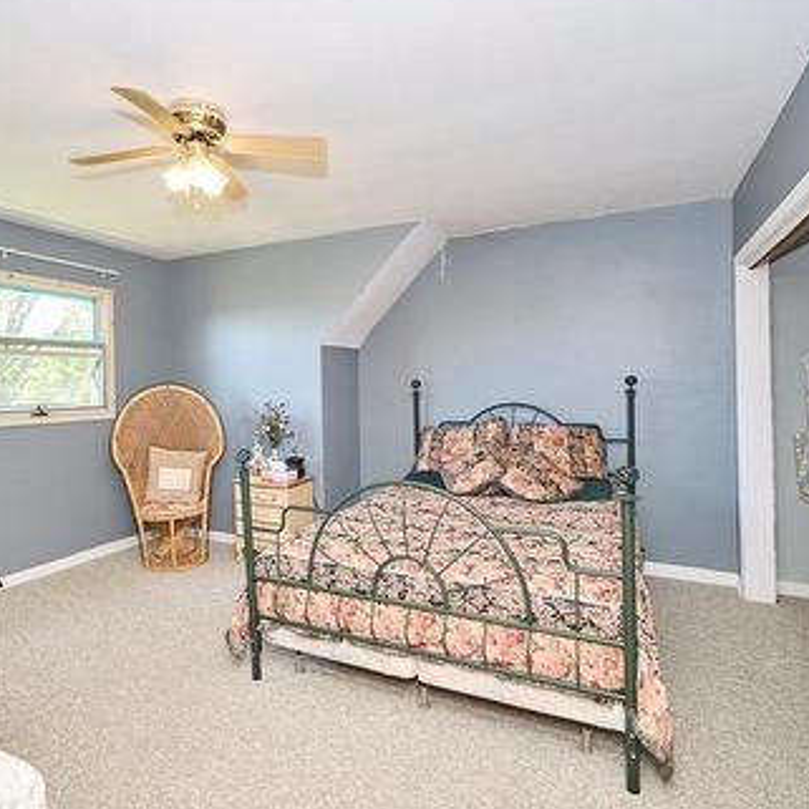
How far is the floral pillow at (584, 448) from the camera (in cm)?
353.9
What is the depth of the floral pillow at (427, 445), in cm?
390.1
